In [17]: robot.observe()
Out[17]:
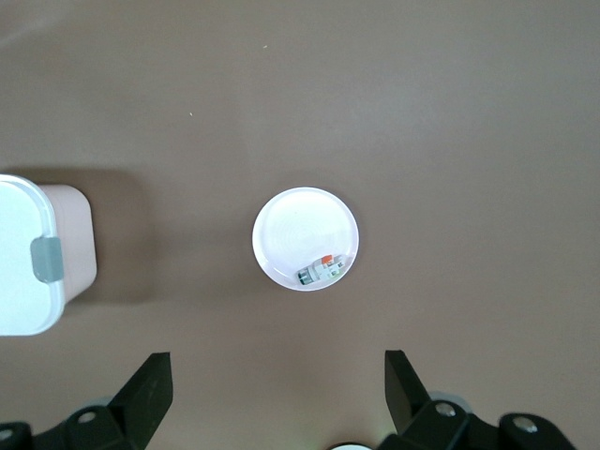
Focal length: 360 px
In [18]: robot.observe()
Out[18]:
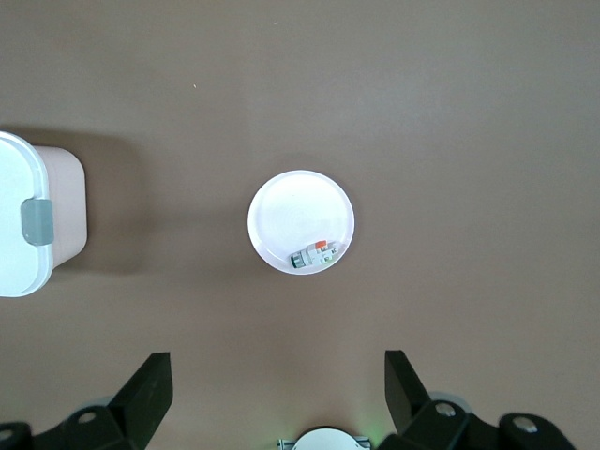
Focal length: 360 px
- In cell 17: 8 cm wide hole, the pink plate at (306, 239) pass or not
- No
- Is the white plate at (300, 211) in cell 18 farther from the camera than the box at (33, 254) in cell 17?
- Yes
